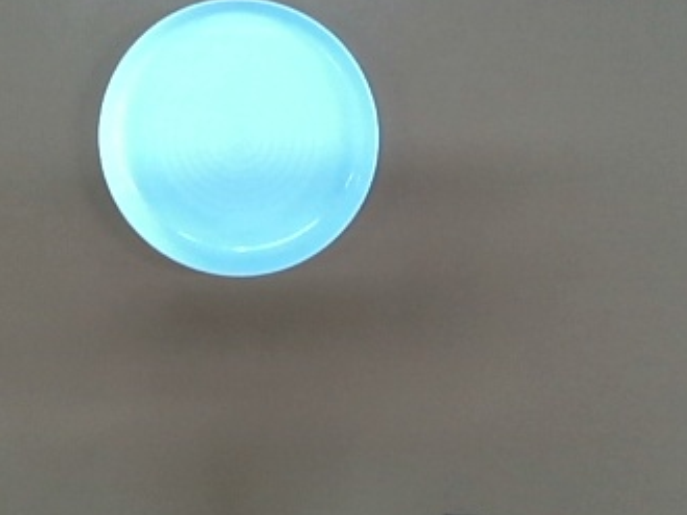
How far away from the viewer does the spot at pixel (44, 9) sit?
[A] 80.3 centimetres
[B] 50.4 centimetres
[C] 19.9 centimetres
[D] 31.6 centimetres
B

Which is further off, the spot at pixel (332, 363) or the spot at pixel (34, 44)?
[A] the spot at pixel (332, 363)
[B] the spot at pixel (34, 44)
A

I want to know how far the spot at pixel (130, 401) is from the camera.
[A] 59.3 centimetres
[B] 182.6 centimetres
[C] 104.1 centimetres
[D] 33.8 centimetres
A

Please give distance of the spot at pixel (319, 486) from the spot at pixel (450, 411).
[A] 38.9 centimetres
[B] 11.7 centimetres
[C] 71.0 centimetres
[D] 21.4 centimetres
B

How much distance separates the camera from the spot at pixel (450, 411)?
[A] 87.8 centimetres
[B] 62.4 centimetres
B

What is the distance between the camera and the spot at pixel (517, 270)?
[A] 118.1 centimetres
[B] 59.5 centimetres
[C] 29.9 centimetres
B

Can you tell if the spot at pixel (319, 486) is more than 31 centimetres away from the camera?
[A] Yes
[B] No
A

